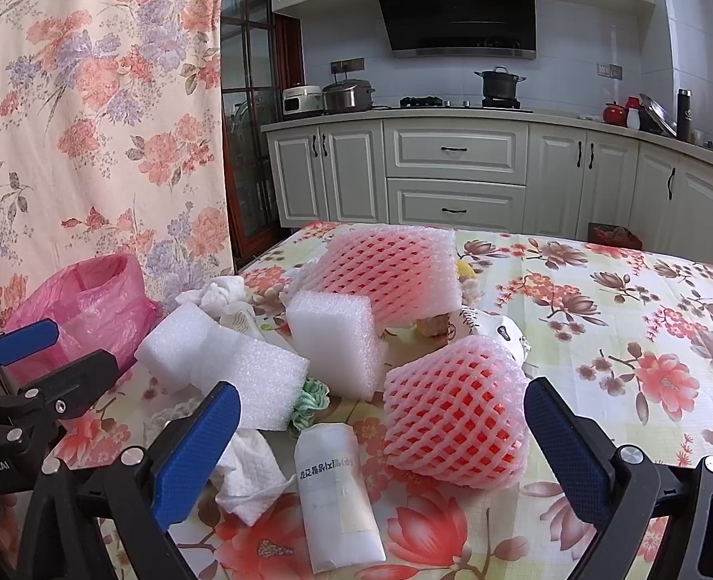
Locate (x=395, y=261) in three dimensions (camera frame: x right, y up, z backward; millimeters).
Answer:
(28, 20, -239)

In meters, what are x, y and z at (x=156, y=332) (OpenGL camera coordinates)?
(-0.165, -0.034, -0.242)

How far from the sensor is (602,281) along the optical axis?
1.157 ft

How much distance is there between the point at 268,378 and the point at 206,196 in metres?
0.684

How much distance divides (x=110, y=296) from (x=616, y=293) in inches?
23.21

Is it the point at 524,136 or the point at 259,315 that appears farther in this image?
the point at 524,136

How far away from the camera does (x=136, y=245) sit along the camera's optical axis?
572 mm

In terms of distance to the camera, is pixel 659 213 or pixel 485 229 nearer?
pixel 659 213

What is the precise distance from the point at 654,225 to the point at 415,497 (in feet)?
5.028

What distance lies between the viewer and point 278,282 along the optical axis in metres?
0.441

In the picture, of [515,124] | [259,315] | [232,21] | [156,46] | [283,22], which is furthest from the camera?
[283,22]

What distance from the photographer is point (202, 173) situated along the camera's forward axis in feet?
2.329

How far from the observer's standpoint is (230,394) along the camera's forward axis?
0.107m

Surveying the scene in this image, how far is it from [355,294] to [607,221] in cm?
172.6

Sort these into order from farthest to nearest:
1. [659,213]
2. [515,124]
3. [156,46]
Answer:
[515,124], [659,213], [156,46]

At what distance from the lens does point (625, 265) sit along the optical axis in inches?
14.84

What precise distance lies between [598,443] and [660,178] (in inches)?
60.65

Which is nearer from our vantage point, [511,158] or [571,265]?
[571,265]

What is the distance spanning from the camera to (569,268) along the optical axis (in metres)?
0.387

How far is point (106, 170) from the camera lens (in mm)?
474

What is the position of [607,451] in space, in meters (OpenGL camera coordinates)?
(0.062, -0.041, -0.061)

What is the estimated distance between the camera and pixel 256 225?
2322 mm

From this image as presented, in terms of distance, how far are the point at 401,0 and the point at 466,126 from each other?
0.945 meters
